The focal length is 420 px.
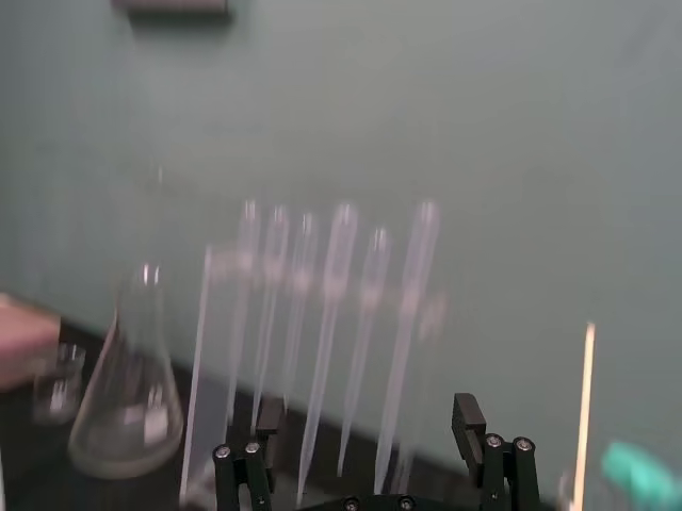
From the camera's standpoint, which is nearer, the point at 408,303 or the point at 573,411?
the point at 408,303

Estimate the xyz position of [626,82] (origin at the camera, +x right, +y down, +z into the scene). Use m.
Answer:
(0.359, -0.230, 0.531)

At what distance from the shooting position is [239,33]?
28.66 inches

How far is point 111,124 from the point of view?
0.866 metres

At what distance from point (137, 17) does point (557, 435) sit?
3.413 ft

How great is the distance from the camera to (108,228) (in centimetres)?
91.0

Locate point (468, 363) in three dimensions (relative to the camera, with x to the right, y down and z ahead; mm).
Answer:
(192, 158, 652)

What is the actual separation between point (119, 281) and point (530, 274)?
82.5 cm

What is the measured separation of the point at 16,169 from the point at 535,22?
114.0cm

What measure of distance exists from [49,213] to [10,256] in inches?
7.86

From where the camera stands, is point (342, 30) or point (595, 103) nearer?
point (595, 103)

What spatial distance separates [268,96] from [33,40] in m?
0.621

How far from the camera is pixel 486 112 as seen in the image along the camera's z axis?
0.597 m

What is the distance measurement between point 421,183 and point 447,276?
0.148m

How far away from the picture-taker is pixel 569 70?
21.74 inches

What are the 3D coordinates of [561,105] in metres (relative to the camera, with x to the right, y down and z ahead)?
(0.291, -0.211, 0.561)

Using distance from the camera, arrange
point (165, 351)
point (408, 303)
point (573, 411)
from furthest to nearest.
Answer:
point (573, 411)
point (165, 351)
point (408, 303)

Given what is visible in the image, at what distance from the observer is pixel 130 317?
32.0cm

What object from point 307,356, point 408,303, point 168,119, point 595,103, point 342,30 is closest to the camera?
point 408,303

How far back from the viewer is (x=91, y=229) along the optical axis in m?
0.931

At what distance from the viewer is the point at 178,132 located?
0.804m

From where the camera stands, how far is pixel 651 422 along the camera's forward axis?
0.566 m

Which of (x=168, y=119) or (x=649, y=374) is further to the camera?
(x=168, y=119)
